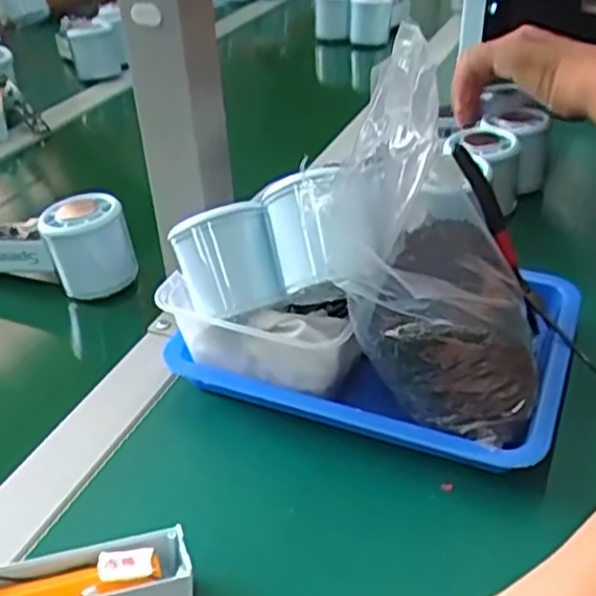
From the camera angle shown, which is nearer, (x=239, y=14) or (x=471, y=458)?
(x=471, y=458)

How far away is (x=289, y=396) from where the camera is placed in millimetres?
388

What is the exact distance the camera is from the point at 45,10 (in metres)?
0.955

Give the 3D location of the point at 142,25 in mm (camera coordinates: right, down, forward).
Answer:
(-82, -143, 388)

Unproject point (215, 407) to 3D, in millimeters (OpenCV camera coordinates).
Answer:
(-46, 62, 412)

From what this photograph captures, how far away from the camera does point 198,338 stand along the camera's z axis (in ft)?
1.313

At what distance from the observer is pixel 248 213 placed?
1.262ft

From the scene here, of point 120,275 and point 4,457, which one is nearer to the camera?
point 120,275

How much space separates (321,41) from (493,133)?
0.521 metres

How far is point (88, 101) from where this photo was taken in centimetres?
91.9

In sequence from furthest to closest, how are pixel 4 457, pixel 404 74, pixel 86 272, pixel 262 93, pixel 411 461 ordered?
1. pixel 262 93
2. pixel 4 457
3. pixel 86 272
4. pixel 411 461
5. pixel 404 74

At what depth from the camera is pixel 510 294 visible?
0.394m

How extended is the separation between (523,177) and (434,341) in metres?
0.296

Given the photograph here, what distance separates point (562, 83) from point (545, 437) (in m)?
0.289

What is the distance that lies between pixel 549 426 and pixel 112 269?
1.016 ft

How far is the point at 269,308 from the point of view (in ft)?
1.266

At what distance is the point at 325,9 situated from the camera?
3.130ft

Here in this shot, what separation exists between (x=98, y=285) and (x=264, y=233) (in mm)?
181

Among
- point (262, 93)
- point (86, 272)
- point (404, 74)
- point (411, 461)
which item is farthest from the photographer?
point (262, 93)

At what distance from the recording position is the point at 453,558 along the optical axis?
35.1cm

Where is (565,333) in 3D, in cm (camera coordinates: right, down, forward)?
(15.3, 2.0, 41.9)

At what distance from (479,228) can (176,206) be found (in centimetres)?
18.1

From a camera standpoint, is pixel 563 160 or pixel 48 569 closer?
pixel 48 569
